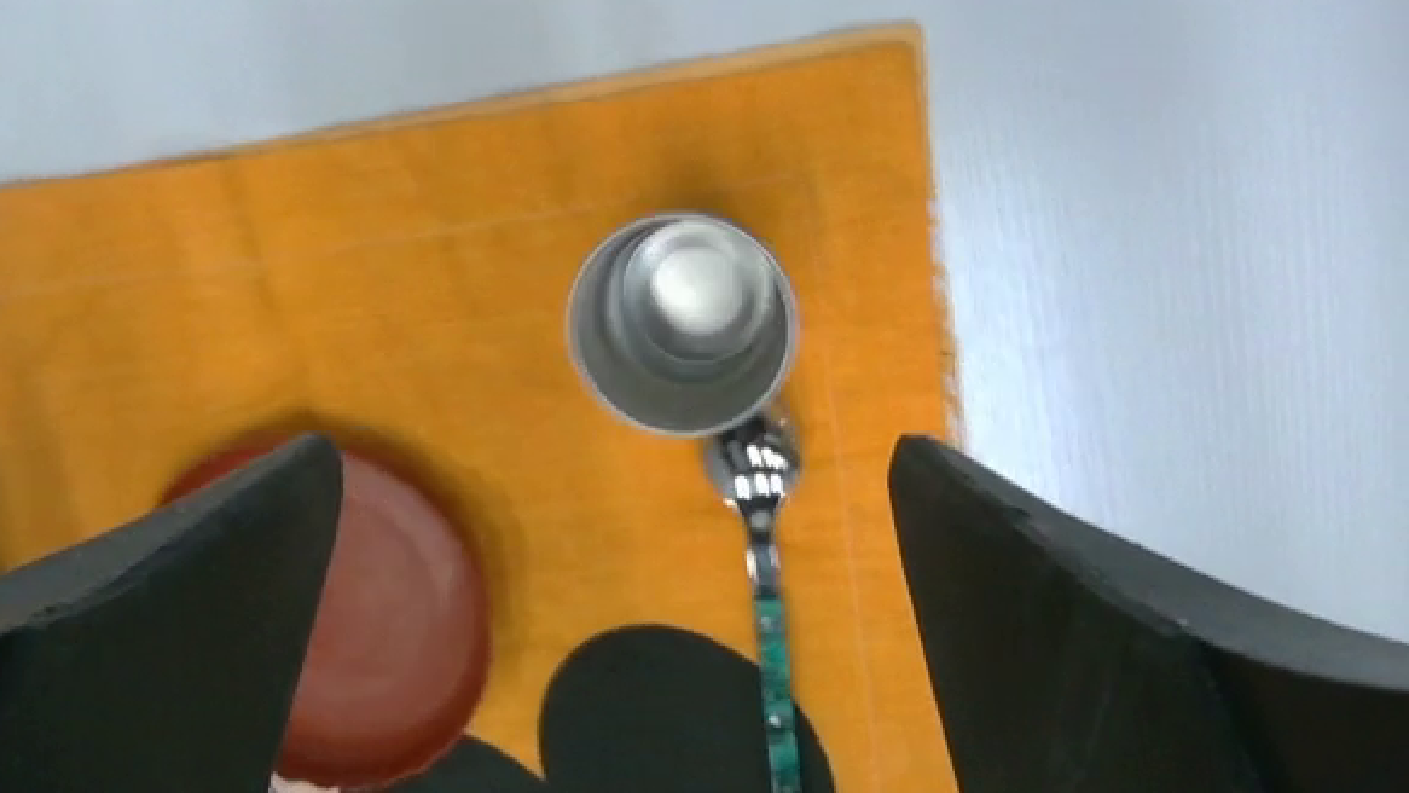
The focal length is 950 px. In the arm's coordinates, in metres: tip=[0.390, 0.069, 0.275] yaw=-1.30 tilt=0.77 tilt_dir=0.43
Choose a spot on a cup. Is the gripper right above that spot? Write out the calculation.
Cup: pixel (677, 325)
Going straight down, the gripper lands at: (707, 304)
Gap right in the image ≈ -0.012 m
Gap up in the image ≈ -0.008 m
Image right, in the arm's axes = (cos(yaw), sin(yaw)) = (cos(-1.30), sin(-1.30)) = (0.267, -0.964)
Image up, in the arm's axes = (-sin(yaw), cos(yaw)) = (0.964, 0.267)
Move = gap right * image right + gap up * image up = -0.012 * (0.267, -0.964) + (-0.008) * (0.964, 0.267) = (-0.011, 0.009) m
New position = tip + move = (0.390, 0.069) + (-0.011, 0.009) = (0.379, 0.078) m
Length of the move = sqrt((-0.011)^2 + 0.009^2) = 0.014 m
Lined up (within 0.02 m)? 0.014 < 0.02, so yes
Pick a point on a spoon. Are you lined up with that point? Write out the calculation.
Spoon: pixel (769, 641)
Going straight down, the gripper lands at: (707, 304)
Gap right in the image ≈ 0.029 m
Gap up in the image ≈ -0.149 m
Image right, in the arm's axes = (cos(yaw), sin(yaw)) = (cos(-1.30), sin(-1.30)) = (0.267, -0.964)
Image up, in the arm's axes = (-sin(yaw), cos(yaw)) = (0.964, 0.267)
Move = gap right * image right + gap up * image up = 0.029 * (0.267, -0.964) + (-0.149) * (0.964, 0.267) = (-0.136, -0.068) m
New position = tip + move = (0.390, 0.069) + (-0.136, -0.068) = (0.254, 0.001) m
Length of the move = sqrt((-0.136)^2 + (-0.068)^2) = 0.152 m
Lined up (within 0.02 m)? 0.152 >= 0.02, so no
